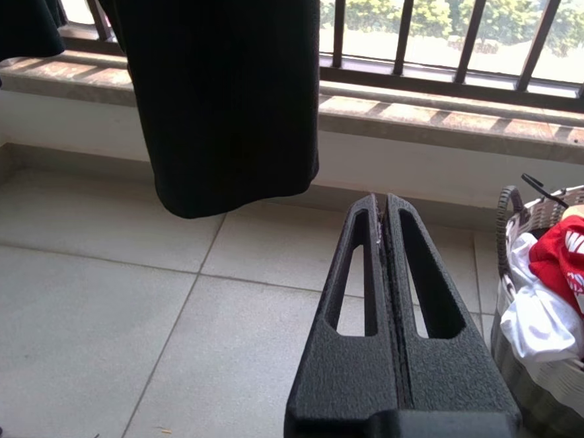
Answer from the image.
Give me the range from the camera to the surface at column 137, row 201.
1.075 m
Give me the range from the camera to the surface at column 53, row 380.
0.775 m
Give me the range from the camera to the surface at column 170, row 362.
0.790 m
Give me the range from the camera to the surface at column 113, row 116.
0.987 m
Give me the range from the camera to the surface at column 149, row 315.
0.860 m
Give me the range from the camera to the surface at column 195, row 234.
0.999 m
